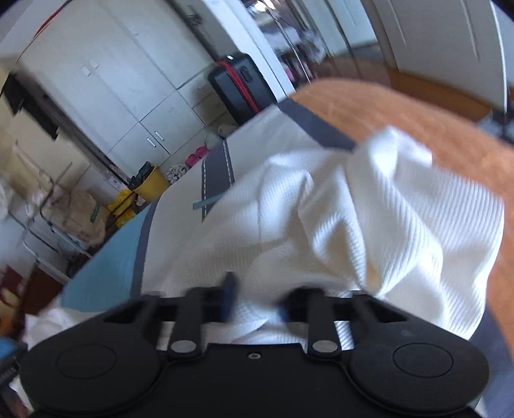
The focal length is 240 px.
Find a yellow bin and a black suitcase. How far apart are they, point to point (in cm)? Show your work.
Yellow bin: at (156, 185), depth ≈ 144.7 cm
Black suitcase: at (238, 82), depth ≈ 91.4 cm
Gap across the image ≈ 66.4 cm
Depth gap = 144.7 − 91.4 = 53.3 cm
Straight-line distance = √(gap across the image² + depth gap²) = √(66.4² + 53.3²) = 85.1 cm
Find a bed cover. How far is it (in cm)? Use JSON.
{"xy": [338, 113], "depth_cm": 31.2}
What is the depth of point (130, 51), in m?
1.209
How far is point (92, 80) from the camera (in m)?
1.184
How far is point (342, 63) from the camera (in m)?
1.673
